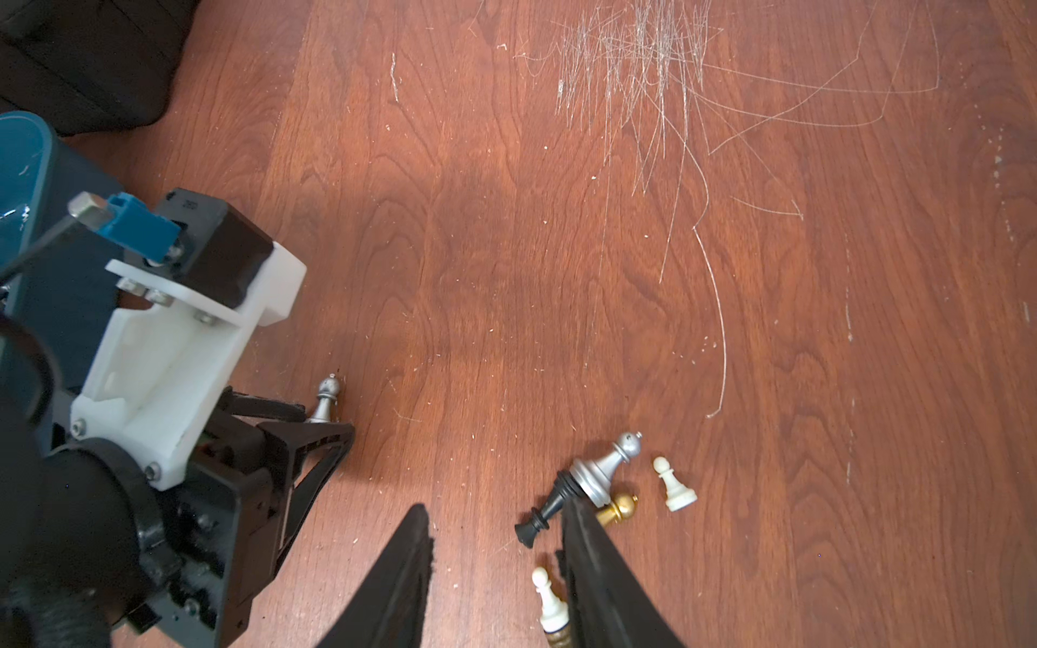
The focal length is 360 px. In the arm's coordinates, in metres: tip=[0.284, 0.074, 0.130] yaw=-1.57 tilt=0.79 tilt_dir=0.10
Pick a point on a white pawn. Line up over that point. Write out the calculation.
White pawn: pixel (682, 495)
Where the gripper would land: (524, 483)
Gap right in the picture ~ 0.082 m
Gap up in the picture ~ -0.003 m
Picture right, in the arm's axes = (cos(yaw), sin(yaw)) = (cos(-1.57), sin(-1.57)) = (0.001, -1.000)
Picture up, in the arm's axes = (-sin(yaw), cos(yaw)) = (1.000, 0.001)
Move = gap right * picture right + gap up * picture up = 0.082 * (0.001, -1.000) + (-0.003) * (1.000, 0.001) = (-0.003, -0.082) m
Target = tip + move = (0.284, 0.074) + (-0.003, -0.082) = (0.281, -0.008) m
Distance to move = sqrt((-0.003)**2 + (-0.082)**2) = 0.082 m
Lined up before the move (within 0.02 m)? 0.082 >= 0.02, so no
